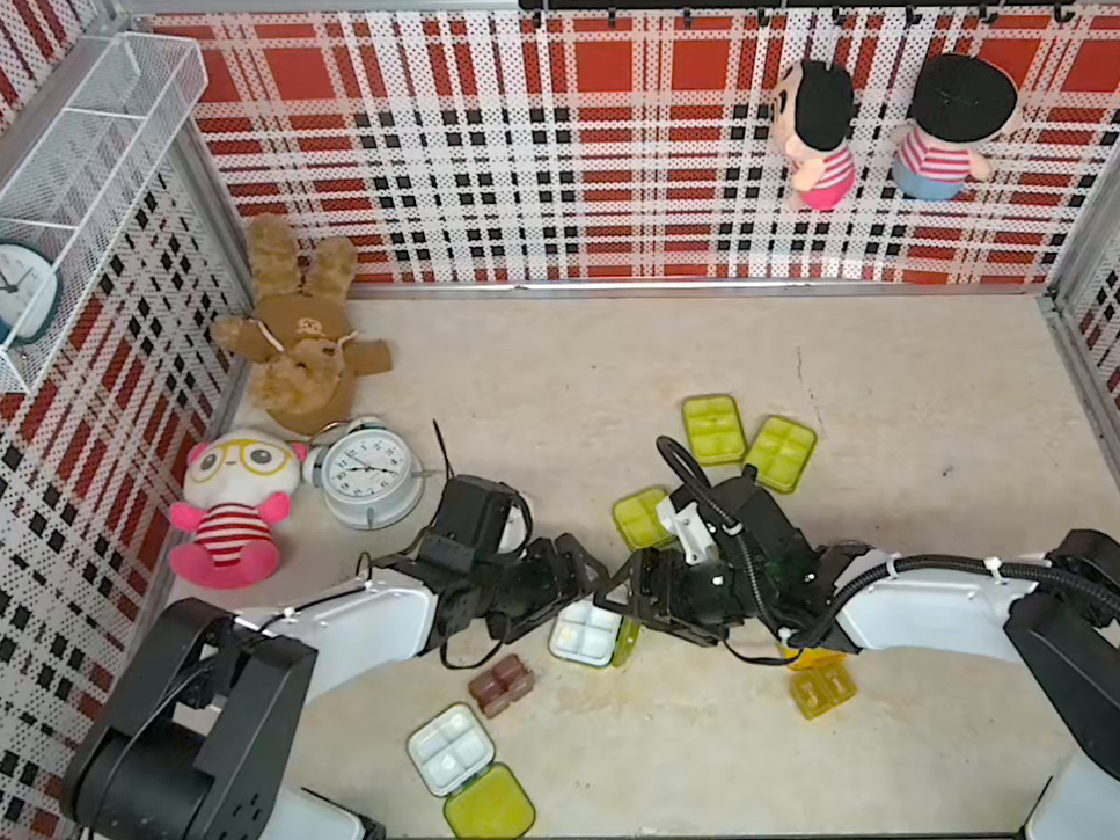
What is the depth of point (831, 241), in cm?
125.7
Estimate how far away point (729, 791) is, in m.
0.81
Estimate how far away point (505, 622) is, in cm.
80.0
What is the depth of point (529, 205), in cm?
118.5
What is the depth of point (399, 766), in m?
0.82
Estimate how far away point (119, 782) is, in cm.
44.3
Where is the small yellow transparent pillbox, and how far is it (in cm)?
(815, 694), 84.7 cm
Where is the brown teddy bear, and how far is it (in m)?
(301, 341), 1.051 m
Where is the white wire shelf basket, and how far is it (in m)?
(63, 204), 0.788 m
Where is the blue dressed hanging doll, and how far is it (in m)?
(959, 102), 0.939 m
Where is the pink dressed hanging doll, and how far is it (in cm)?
(813, 117), 96.3 cm
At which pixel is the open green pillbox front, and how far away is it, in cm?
(488, 816), 80.4 cm
